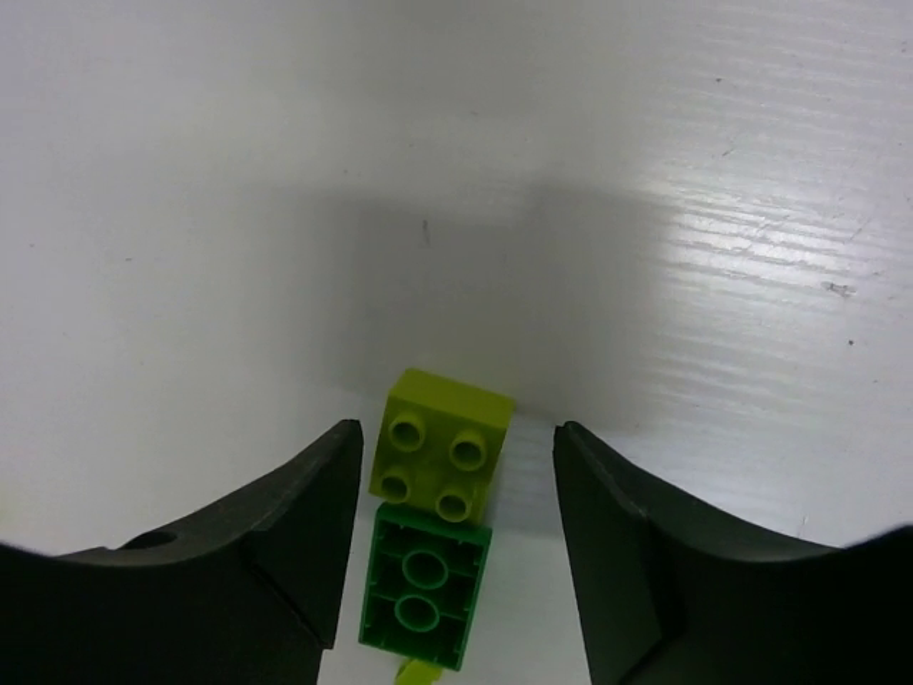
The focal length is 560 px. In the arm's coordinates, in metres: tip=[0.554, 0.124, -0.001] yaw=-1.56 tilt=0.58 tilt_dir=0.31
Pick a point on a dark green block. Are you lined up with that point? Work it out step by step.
Dark green block: pixel (425, 570)
Where the gripper would land: (456, 430)
Error right in the picture ≈ -0.008 m
Error up in the picture ≈ -0.041 m
Picture right, in the arm's axes = (cos(yaw), sin(yaw)) = (cos(-1.56), sin(-1.56)) = (0.011, -1.000)
Picture up, in the arm's axes = (-sin(yaw), cos(yaw)) = (1.000, 0.011)
Move = error right × picture right + error up × picture up = -0.008 × (0.011, -1.000) + (-0.041) × (1.000, 0.011) = (-0.041, 0.008) m
New position = tip + move = (0.554, 0.124) + (-0.041, 0.008) = (0.513, 0.132) m
Length of the move = √((-0.041)² + 0.008²) = 0.042 m
Lined up (within 0.02 m)? 0.042 ≥ 0.02, so no
